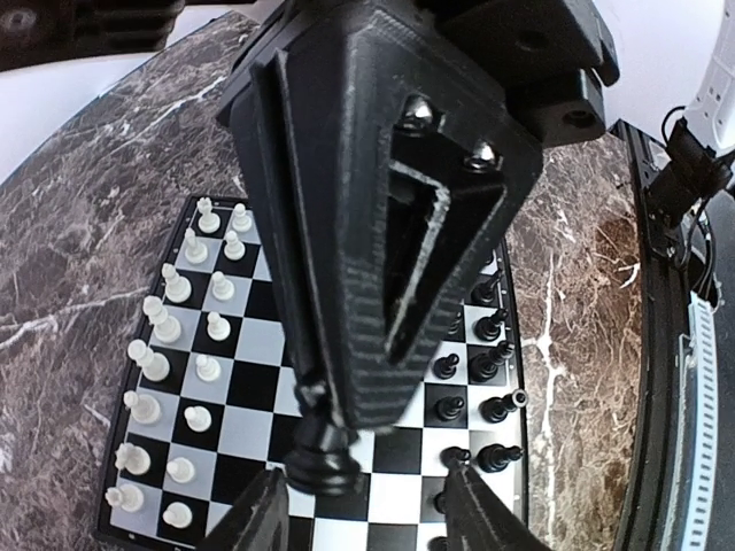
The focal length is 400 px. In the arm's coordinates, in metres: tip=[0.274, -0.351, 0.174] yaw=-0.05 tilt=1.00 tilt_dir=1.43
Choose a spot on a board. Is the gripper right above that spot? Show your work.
Board: at (392, 515)
Spot straight below the gripper: (366, 486)
Error right in the picture ≈ 0.035 m
Error up in the picture ≈ -0.012 m
Picture right, in the arm's axes = (cos(yaw), sin(yaw)) = (cos(-0.05), sin(-0.05)) = (0.999, -0.050)
Picture up, in the arm's axes = (-sin(yaw), cos(yaw)) = (0.050, 0.999)
Move = error right × picture right + error up × picture up = 0.035 × (0.999, -0.050) + (-0.012) × (0.050, 0.999) = (0.034, -0.014) m
Target = tip + move = (0.274, -0.351) + (0.034, -0.014) = (0.308, -0.365) m
Distance to move = √(0.034² + (-0.014)²) = 0.037 m
Lined up (within 0.02 m)? 0.037 ≥ 0.02, so no
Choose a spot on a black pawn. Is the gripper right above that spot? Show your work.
Black pawn: at (494, 458)
Spot straight below the gripper: (366, 486)
Error right in the picture ≈ 0.099 m
Error up in the picture ≈ 0.019 m
Picture right, in the arm's axes = (cos(yaw), sin(yaw)) = (cos(-0.05), sin(-0.05)) = (0.999, -0.050)
Picture up, in the arm's axes = (-sin(yaw), cos(yaw)) = (0.050, 0.999)
Move = error right × picture right + error up × picture up = 0.099 × (0.999, -0.050) + 0.019 × (0.050, 0.999) = (0.100, 0.014) m
Target = tip + move = (0.274, -0.351) + (0.100, 0.014) = (0.374, -0.337) m
Distance to move = √(0.100² + 0.014²) = 0.101 m
Lined up (within 0.02 m)? 0.101 ≥ 0.02, so no
